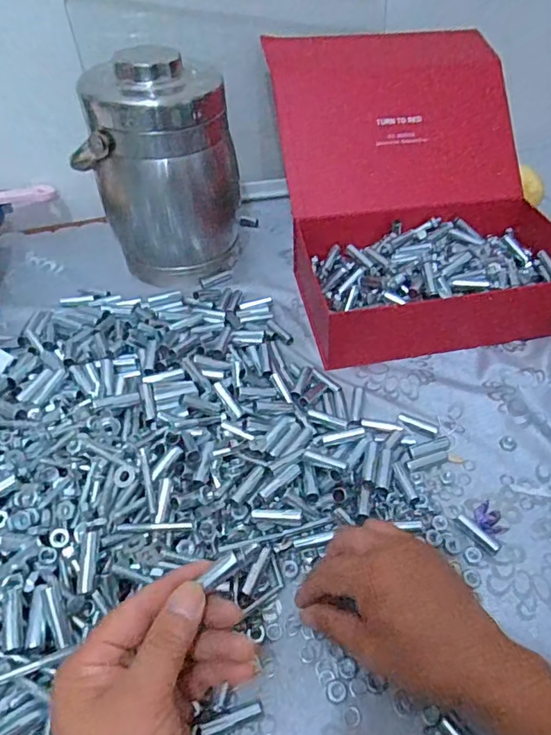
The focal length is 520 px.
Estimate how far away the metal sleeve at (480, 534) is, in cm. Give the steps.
Opposite edges: (456, 517), (498, 551)
Real size ≈ 4.4 cm
Size in the image = sqrt((498 - 456)^2 + (551 - 517)^2) = 54 px
Distance = focal length * real size / size in the image = 520 * 4.4 / 54 = 42.4 cm
